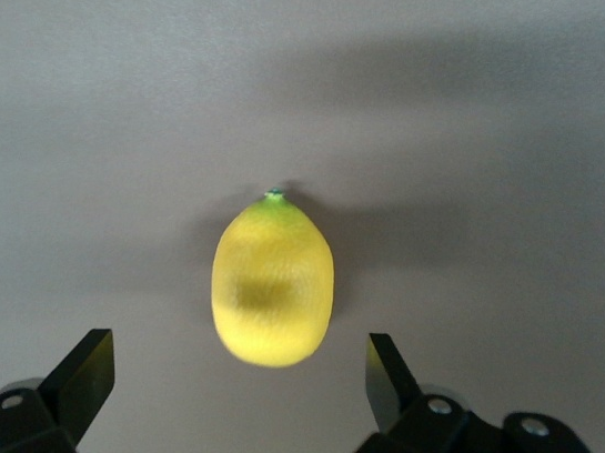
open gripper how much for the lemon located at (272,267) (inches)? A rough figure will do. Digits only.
2

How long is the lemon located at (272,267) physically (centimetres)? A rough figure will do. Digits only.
8

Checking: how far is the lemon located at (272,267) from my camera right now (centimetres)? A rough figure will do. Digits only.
19

